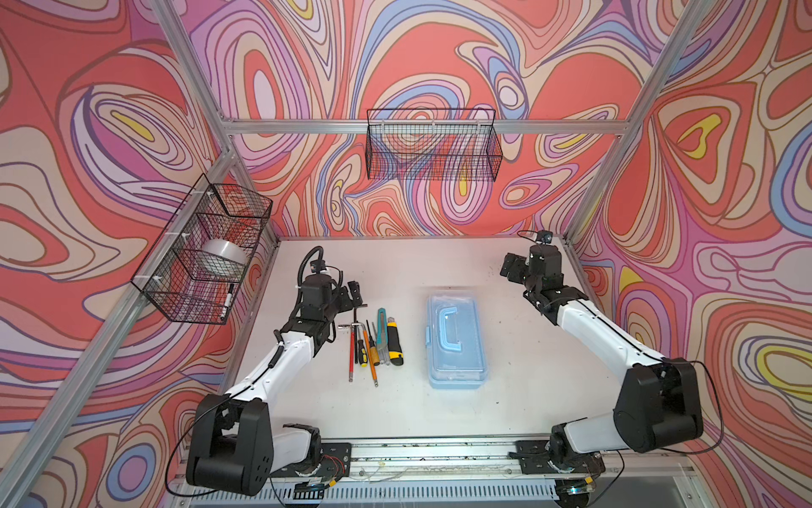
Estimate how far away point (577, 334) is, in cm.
58.0
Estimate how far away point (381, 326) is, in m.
0.962
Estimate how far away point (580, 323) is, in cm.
56.5
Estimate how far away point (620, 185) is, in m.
1.013
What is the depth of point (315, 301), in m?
0.657
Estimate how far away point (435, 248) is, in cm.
127.2
